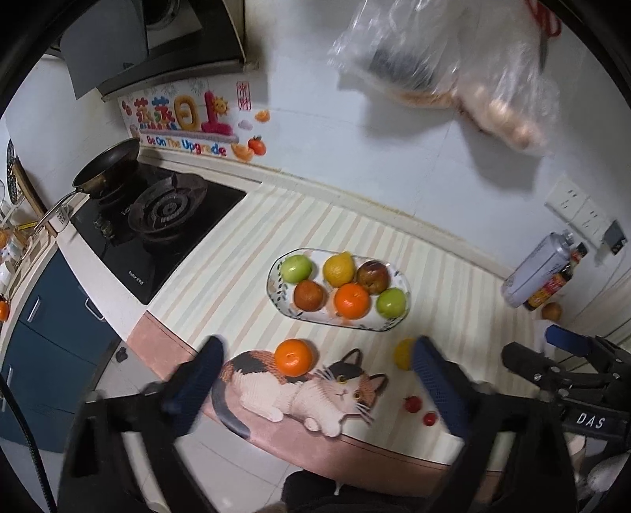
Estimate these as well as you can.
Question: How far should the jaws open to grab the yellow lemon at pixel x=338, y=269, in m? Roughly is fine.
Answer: 0.06 meters

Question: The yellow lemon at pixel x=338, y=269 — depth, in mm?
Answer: 434 millimeters

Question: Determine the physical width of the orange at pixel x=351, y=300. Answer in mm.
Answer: 64 millimeters

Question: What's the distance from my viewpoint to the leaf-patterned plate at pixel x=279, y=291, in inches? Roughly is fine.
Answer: 18 inches

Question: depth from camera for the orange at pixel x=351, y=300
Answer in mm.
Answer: 408 millimeters

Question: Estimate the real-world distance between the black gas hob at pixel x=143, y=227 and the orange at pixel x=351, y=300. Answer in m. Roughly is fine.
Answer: 0.55 meters

